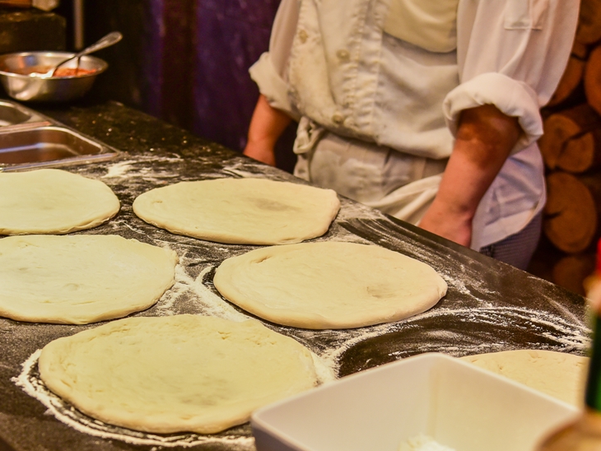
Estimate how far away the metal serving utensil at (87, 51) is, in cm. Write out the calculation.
Endpoints: (34, 77), (121, 33)
Actual size ≈ 34.6 cm
Size in the image = √((121 − 34)² + (77 − 33)²) = 97 px
Focal length ≈ 940 px
Distance = focal length × actual size ÷ size in the image = 940 × 34.6 ÷ 97 = 335.3 cm
